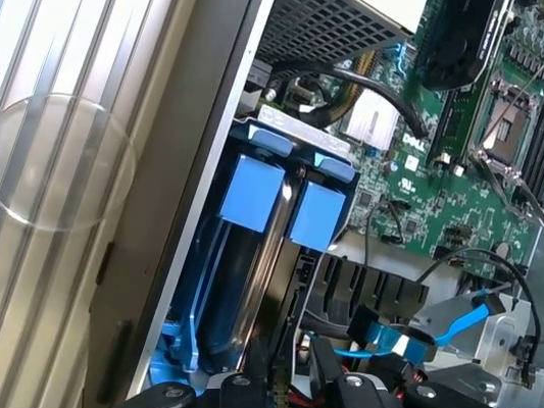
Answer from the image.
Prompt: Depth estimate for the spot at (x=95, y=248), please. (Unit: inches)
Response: about 11.4 in

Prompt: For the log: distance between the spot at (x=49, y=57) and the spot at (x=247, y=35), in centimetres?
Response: about 19.4 cm

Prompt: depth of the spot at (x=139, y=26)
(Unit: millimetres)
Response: about 283 mm

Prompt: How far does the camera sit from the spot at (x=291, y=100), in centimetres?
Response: about 30.2 cm

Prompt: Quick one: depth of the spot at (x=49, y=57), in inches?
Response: about 10.3 in

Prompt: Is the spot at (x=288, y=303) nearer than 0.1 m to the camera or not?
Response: no

